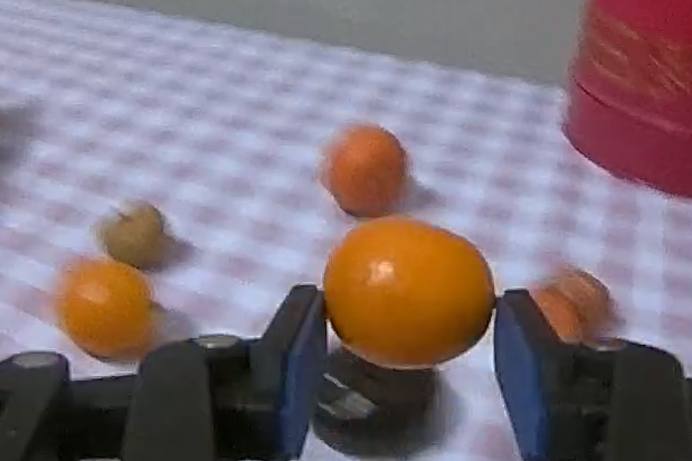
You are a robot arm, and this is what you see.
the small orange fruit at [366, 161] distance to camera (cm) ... 35.6
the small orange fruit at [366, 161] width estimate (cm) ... 3.8
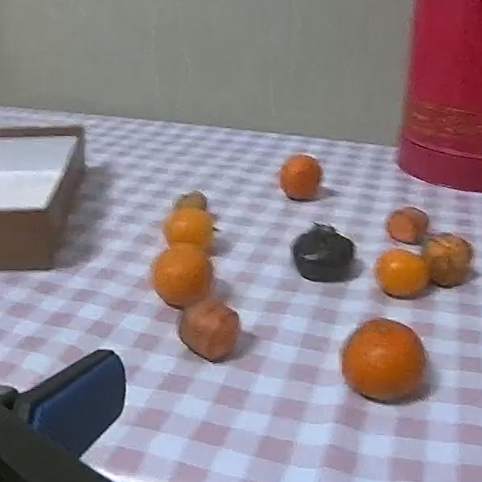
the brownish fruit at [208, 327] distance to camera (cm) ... 29.5
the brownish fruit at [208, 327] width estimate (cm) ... 3.2
